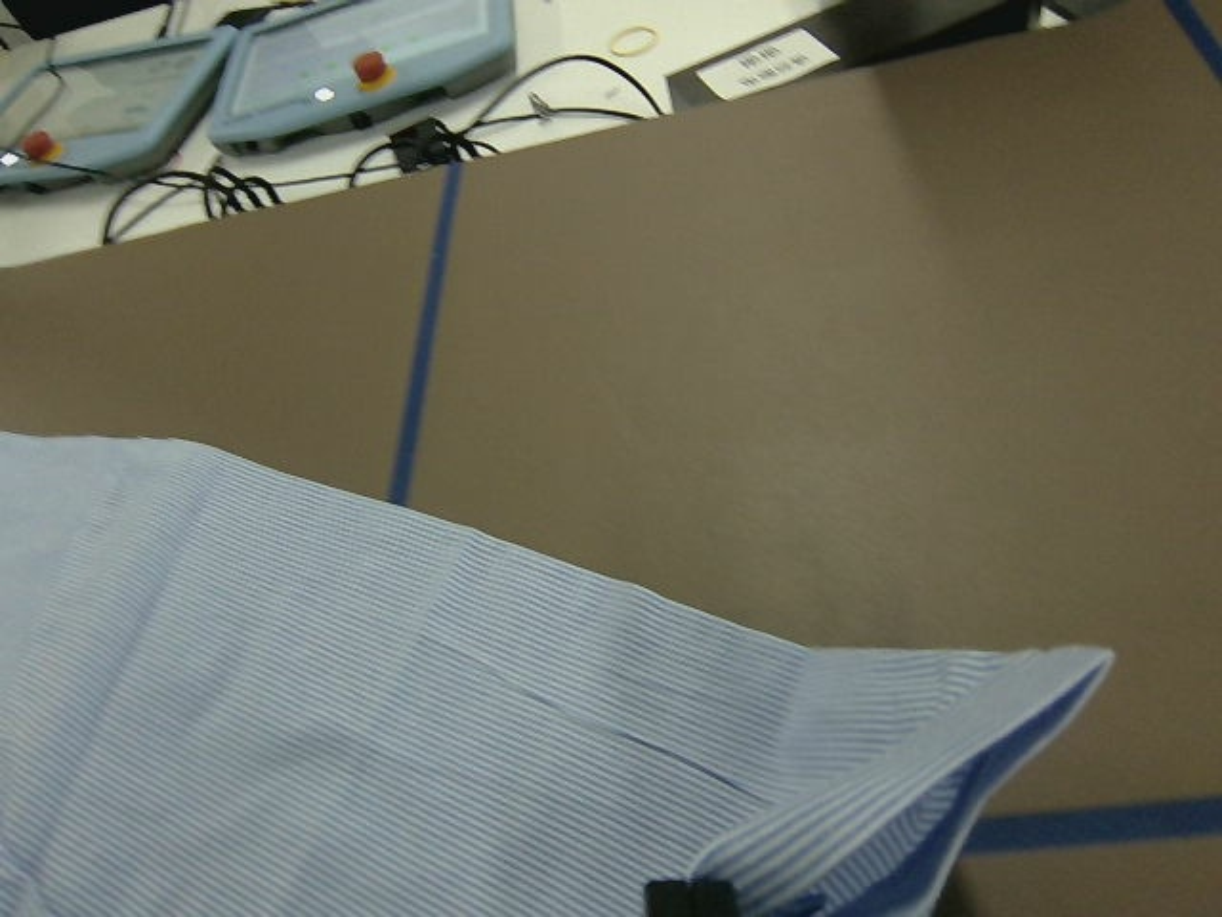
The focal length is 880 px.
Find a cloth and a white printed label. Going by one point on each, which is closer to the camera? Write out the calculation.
Cloth: at (291, 696), depth ≈ 33.5 cm
White printed label: at (783, 58), depth ≈ 58.6 cm
Comparison: 33.5 < 58.6
Closer: cloth
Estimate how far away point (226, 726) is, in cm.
33.5
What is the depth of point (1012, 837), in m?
0.249
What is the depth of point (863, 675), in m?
0.287
